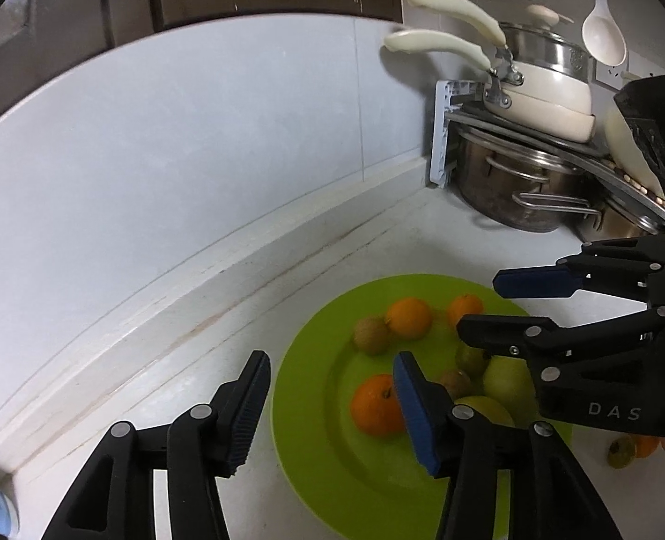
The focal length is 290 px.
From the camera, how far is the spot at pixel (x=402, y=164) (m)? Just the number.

0.372

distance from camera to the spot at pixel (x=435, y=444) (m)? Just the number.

0.066

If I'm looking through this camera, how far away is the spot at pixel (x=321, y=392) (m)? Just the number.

0.182

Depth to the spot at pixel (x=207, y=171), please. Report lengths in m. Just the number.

0.203

